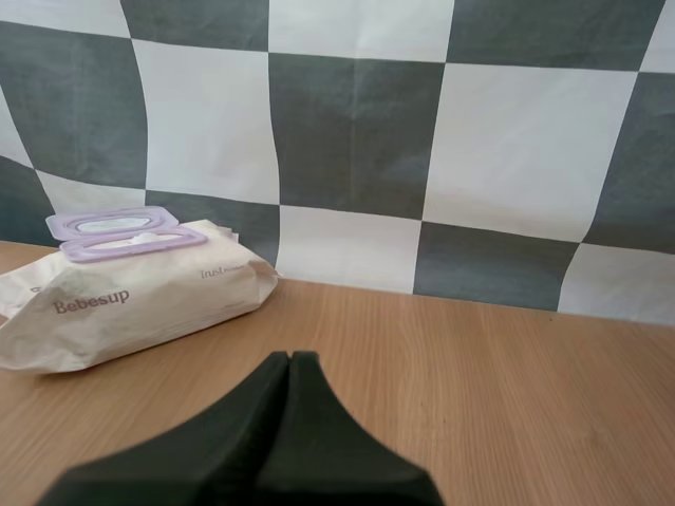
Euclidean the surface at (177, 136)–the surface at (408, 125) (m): 0.239
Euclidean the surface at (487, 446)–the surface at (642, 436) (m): 0.122
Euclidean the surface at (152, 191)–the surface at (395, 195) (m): 0.268
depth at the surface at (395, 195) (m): 0.416
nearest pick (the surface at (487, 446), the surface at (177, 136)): surface at (487, 446)
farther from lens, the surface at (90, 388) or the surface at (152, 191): surface at (152, 191)
